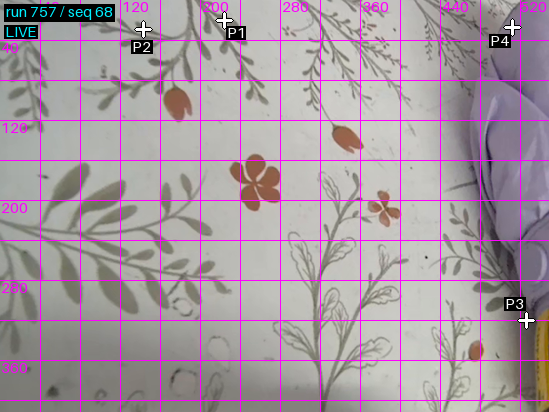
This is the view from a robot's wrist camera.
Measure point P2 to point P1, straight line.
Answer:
1.0 inches
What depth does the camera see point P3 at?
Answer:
6.2 inches
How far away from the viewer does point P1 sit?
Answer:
6.6 inches
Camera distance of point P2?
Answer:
6.2 inches
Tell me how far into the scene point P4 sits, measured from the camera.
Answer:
6.9 inches
